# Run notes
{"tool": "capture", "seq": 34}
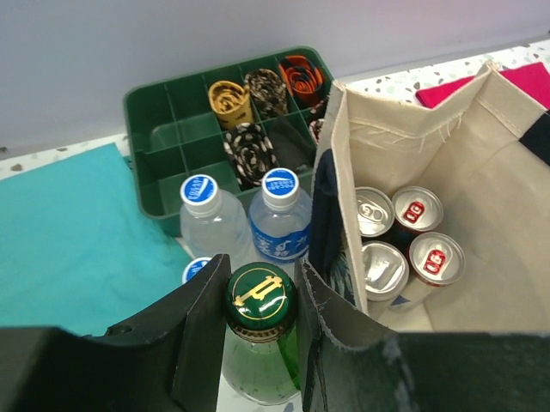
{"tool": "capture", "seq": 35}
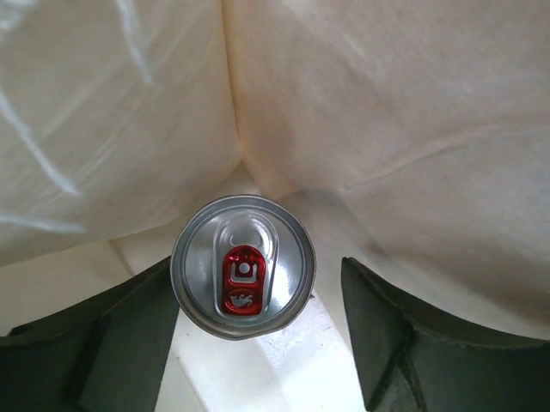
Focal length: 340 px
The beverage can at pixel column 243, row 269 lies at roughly 118mm from the camera.
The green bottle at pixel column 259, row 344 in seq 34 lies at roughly 126mm from the camera.
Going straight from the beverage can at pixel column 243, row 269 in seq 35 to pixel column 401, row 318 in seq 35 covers 56mm.
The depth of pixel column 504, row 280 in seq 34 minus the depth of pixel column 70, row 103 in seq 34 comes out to -219mm.
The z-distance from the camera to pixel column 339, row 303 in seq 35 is 240mm.
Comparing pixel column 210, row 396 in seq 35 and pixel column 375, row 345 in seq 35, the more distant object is pixel column 210, row 396 in seq 35.
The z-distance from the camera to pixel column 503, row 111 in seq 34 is 257mm.
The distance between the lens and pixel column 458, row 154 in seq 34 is 308mm.
